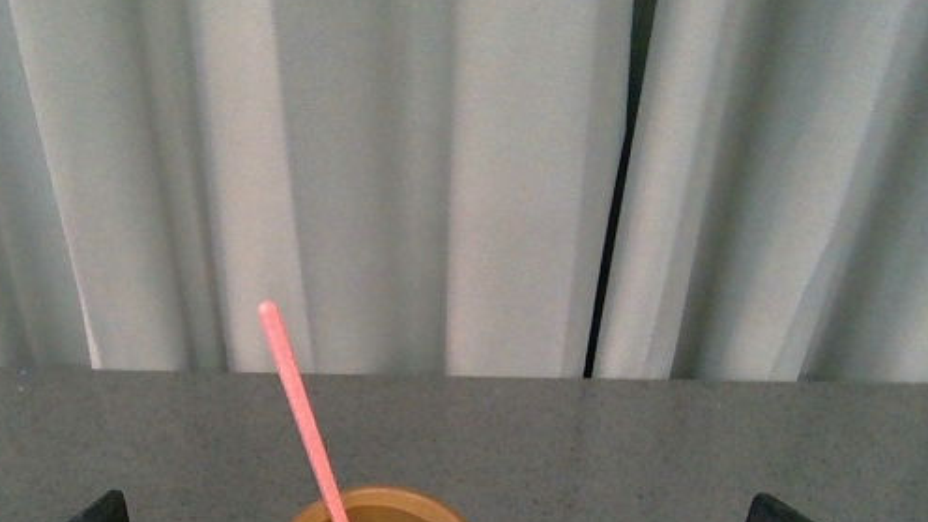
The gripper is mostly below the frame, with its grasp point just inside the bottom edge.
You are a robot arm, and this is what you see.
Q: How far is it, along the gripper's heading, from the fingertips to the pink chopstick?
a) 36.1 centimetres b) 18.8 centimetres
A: b
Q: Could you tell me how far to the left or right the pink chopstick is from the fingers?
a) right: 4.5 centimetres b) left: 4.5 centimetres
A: b
